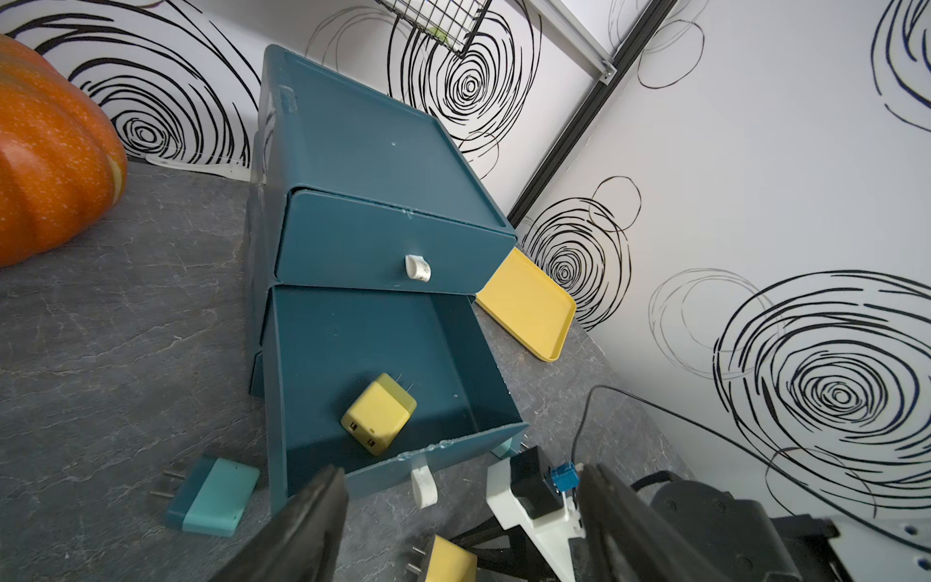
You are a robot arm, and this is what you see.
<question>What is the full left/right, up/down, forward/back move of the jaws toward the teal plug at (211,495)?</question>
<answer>Left by 17.8 cm, then down by 13.6 cm, then forward by 8.4 cm.</answer>
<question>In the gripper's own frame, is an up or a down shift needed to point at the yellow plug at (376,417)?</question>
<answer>Down.</answer>
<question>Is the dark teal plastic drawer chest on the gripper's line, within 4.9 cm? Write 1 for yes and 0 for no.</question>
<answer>0</answer>
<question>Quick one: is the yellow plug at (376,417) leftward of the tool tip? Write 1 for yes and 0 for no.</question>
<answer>1</answer>
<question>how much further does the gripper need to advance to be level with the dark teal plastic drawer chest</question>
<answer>15.6 cm.</answer>
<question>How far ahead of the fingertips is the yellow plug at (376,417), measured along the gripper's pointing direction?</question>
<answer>12.1 cm.</answer>
